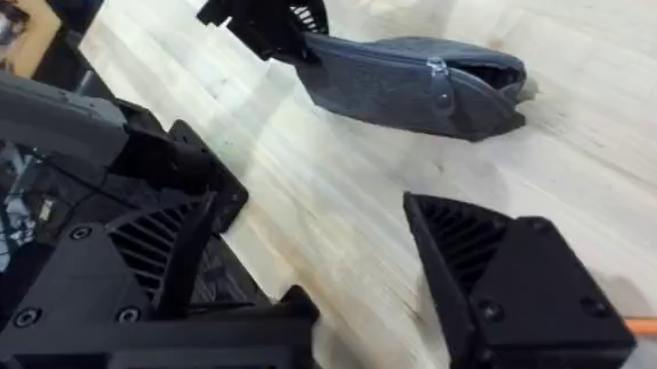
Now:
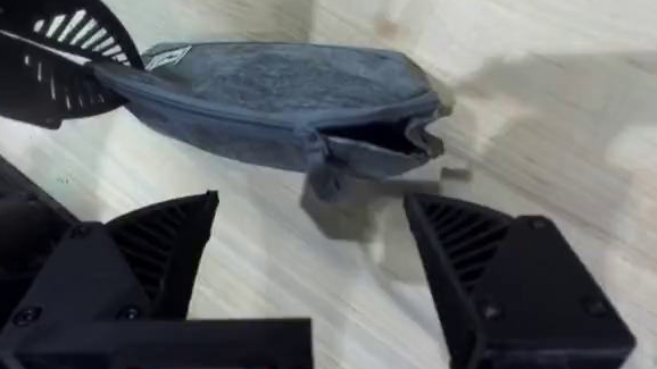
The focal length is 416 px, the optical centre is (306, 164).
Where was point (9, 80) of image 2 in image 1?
[270, 18]
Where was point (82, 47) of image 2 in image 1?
[301, 21]
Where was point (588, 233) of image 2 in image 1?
[637, 185]
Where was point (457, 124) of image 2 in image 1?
[537, 105]
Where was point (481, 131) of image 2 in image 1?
[554, 109]
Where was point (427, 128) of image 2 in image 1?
[514, 108]
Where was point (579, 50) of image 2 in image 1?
[630, 57]
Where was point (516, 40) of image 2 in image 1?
[585, 51]
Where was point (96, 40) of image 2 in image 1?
[308, 21]
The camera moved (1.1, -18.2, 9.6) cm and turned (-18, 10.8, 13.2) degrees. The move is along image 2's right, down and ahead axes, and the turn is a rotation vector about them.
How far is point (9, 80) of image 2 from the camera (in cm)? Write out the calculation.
Same point in image 1: (270, 18)
Lens distortion: small
With the camera's turn undone = (270, 18) rotated by (18, -10.8, -13.2) degrees = (116, -138)
Disparity in y = -138 - 80 = -218 px
Pixels from centre = -138 - 164 = -302 px
Depth = (focal length · move down - pixels from centre · move ahead) / disparity = (416 · (-18.2) - (-302) · 9.6) / (-218) = (-7571.2 - (-2899.2)) / (-218) = -4672 / (-218) = 21.4 cm
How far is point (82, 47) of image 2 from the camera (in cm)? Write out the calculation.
Same point in image 1: (301, 21)
Lens distortion: small
With the camera's turn undone = (301, 21) rotated by (18, -10.8, -13.2) degrees = (156, -139)
Disparity in y = -139 - 47 = -186 px
Pixels from centre = -139 - 164 = -303 px
Depth = (focal length · move down - pixels from centre · move ahead) / disparity = (416 · (-18.2) - (-303) · 9.6) / (-186) = (-7571.2 - (-2908.8)) / (-186) = -4662.4 / (-186) = 25.1 cm
